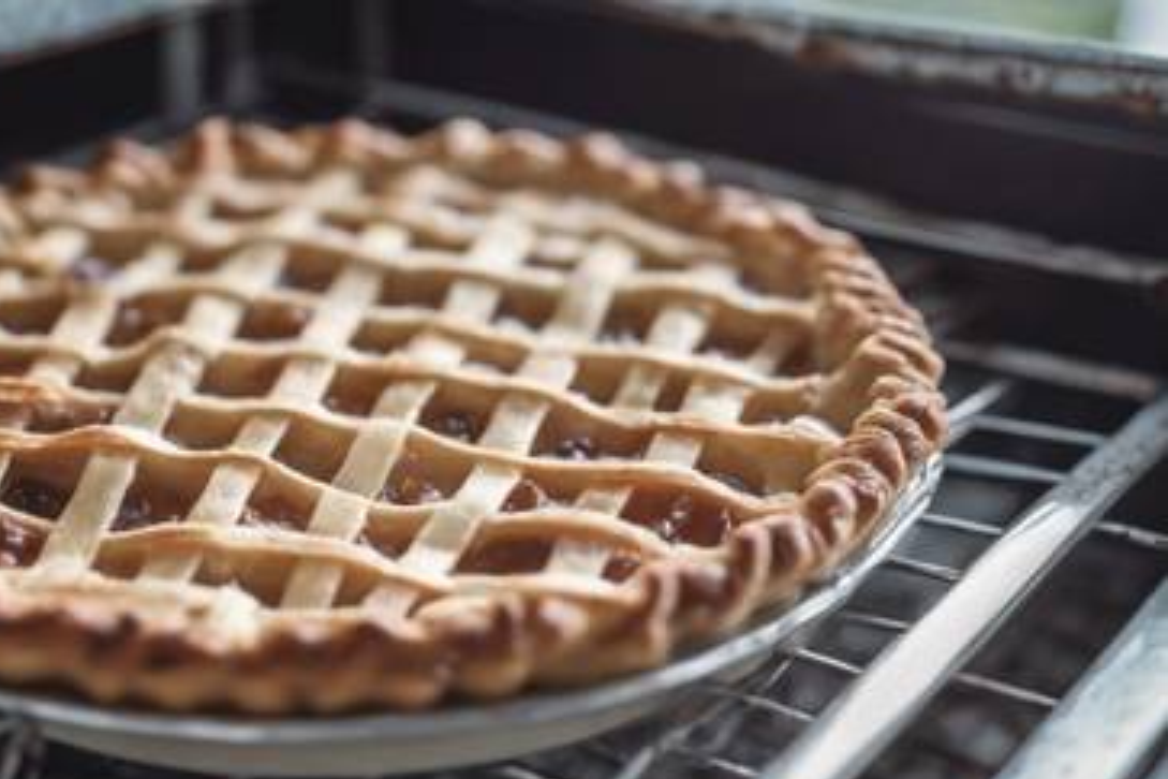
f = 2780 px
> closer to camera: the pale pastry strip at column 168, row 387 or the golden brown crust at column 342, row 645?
golden brown crust
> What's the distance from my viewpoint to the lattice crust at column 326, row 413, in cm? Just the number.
59.9
